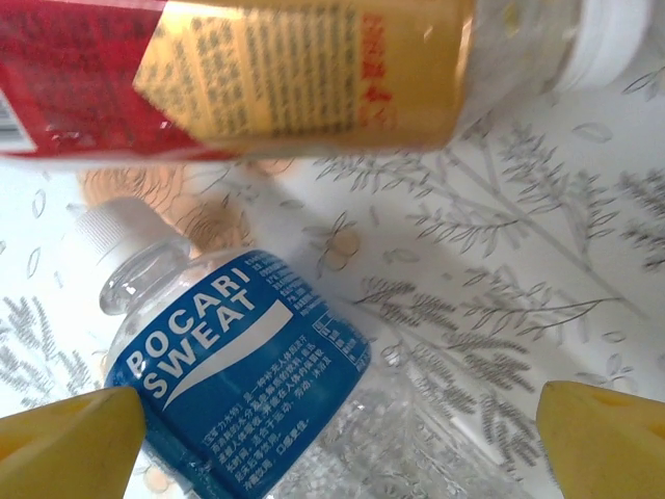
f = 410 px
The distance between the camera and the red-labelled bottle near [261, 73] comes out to 0.093 m.
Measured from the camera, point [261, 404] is 0.089 m away.
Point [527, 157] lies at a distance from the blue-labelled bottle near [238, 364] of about 0.117 m.
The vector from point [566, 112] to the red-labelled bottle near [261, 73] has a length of 0.108 m.
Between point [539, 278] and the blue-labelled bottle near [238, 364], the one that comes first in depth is the blue-labelled bottle near [238, 364].
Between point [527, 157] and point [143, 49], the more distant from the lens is point [527, 157].
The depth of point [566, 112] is 0.139 m.
